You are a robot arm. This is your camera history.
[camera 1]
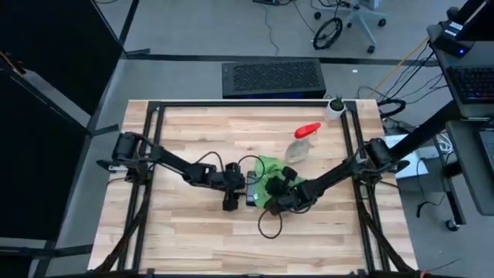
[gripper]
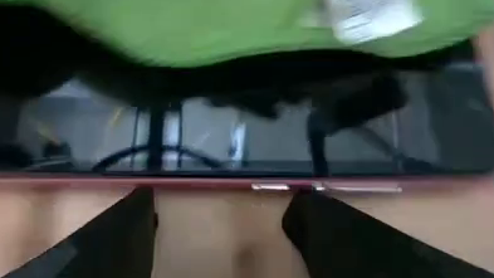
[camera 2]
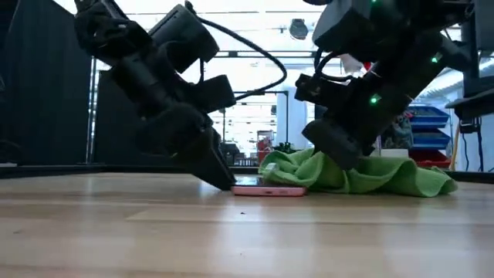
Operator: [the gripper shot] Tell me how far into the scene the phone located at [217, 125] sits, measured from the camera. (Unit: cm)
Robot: 10.9 cm or so.
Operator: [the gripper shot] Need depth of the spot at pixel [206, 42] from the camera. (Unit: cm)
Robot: The camera is 11.2 cm from the spot at pixel [206, 42].
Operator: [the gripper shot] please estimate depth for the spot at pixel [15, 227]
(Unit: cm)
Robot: The depth is 9.8 cm.
